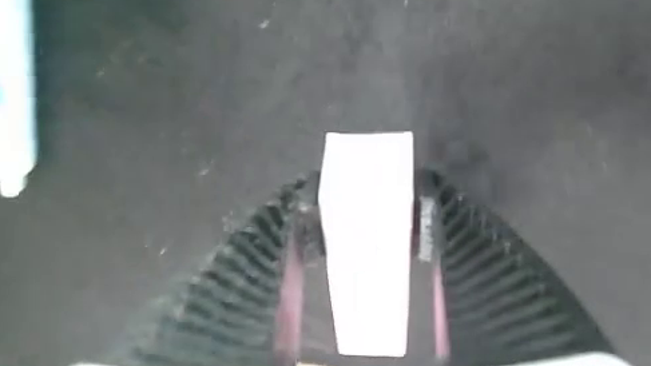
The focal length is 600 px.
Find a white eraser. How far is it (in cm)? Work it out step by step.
Pixel: (366, 172)
Endpoints: (325, 244), (409, 244)
Apparent span = 409 - 325 = 84 px
Physical span: about 1.7 cm
Depth = focal length * physical span / apparent span = 600 * 1.7 / 84 = 12.1 cm
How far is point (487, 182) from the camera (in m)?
0.164
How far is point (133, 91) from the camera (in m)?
0.160
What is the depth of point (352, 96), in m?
0.153
